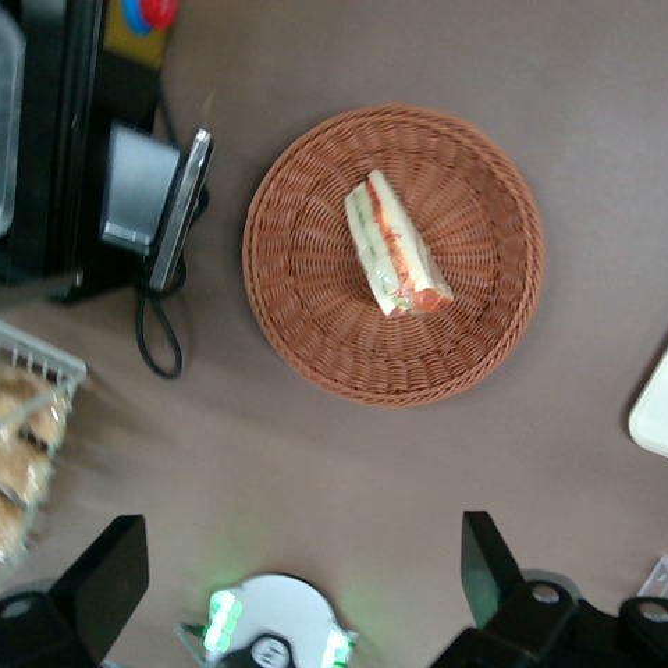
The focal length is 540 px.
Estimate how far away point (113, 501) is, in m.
0.712
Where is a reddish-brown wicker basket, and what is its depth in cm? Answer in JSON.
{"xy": [469, 202], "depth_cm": 54.2}
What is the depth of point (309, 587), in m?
0.709
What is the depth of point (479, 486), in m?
0.651
